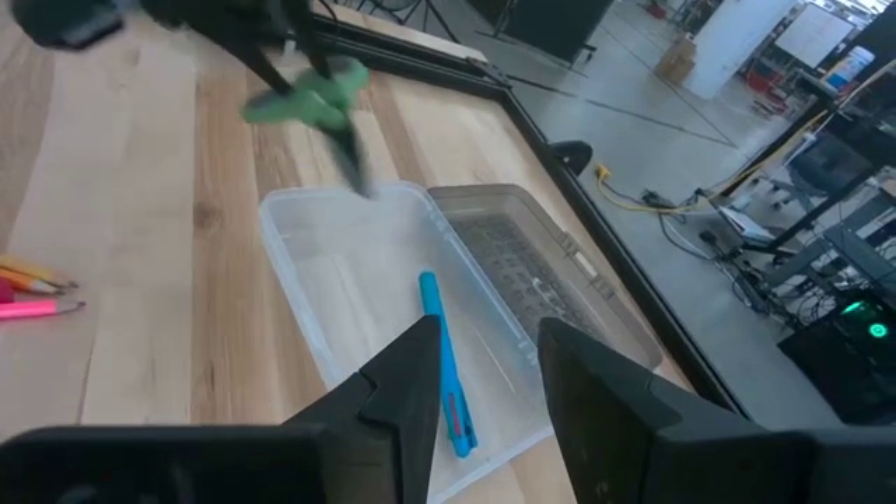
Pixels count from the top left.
fingertips to the yellow pencil at (10, 263) along approach axis (metres): 0.121
fingertips to the blue pen at (462, 433) along approach axis (metres): 0.115
left or right from the fingertips to the yellow pencil at (10, 263): left
the blue pen at (462, 433) side-to-side offset from the fingertips (metres; use signs: + is right): -0.004
Hand cam up/down from the gripper's centerline for the blue pen at (462, 433): down
